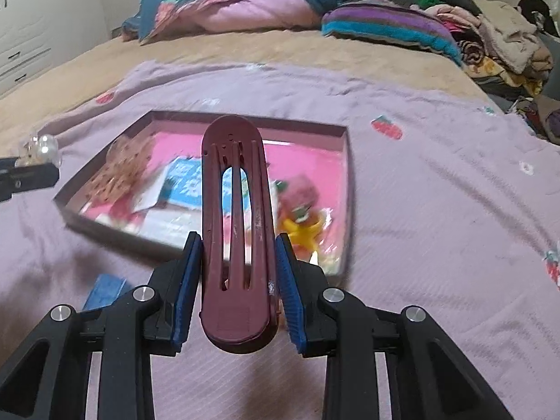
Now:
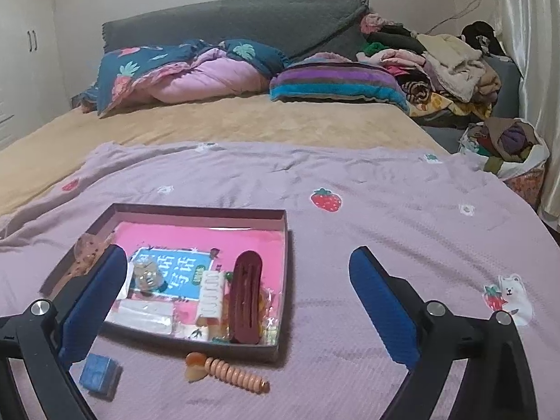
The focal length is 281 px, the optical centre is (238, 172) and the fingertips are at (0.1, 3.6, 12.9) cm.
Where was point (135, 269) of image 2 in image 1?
[168, 178]
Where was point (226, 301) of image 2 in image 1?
[277, 218]
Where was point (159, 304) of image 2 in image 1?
[195, 216]
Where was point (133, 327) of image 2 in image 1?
[161, 241]
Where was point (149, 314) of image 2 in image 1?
[181, 227]
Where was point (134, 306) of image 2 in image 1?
[164, 218]
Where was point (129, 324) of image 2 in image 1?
[157, 237]
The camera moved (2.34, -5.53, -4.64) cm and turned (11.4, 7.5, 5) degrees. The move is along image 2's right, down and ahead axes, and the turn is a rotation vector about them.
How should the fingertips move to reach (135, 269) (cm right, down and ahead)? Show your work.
In image 1: (168, 178)
Lens distortion: too large to triangulate
Estimated depth ≈ 33.5 cm
Right of the camera ≈ -13.5 cm
Down from the camera ≈ 12.8 cm
From the fingertips = (right, down, depth) - fingertips = (-13.5, 12.8, 33.5) - (0.1, 3.6, 12.9) = (-13.6, 9.2, 20.6) cm
Between the fingers? no
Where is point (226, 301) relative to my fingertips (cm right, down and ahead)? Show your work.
In image 1: (277, 218)
Lens distortion: too large to triangulate
Estimated depth ≈ 27.4 cm
Right of the camera ≈ -1.3 cm
Down from the camera ≈ 13.7 cm
From the fingertips = (right, down, depth) - fingertips = (-1.3, 13.7, 27.4) - (0.1, 3.6, 12.9) = (-1.4, 10.1, 14.5) cm
Between the fingers? no
